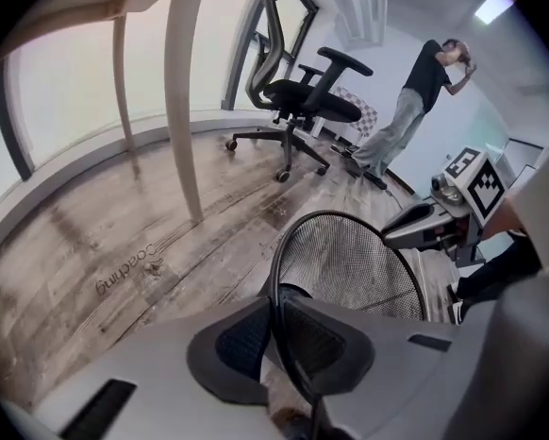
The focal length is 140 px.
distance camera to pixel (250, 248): 415 mm
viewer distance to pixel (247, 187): 604 mm
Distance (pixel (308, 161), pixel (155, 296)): 1176 mm
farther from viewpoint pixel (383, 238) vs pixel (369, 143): Pixel (369, 143)
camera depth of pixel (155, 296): 244 mm
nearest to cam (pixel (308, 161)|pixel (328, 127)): Pixel (308, 161)
